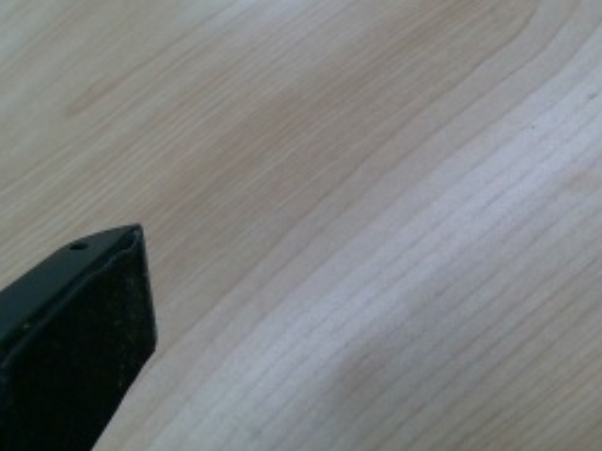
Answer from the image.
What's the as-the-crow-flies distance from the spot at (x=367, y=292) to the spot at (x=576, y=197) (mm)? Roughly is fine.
62

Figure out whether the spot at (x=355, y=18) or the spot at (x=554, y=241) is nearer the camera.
spot at (x=554, y=241)

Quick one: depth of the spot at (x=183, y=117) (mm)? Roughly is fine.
186

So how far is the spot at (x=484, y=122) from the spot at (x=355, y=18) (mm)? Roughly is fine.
58

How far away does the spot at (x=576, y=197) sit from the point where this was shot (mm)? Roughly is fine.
133

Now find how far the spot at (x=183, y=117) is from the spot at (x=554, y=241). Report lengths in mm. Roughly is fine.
126

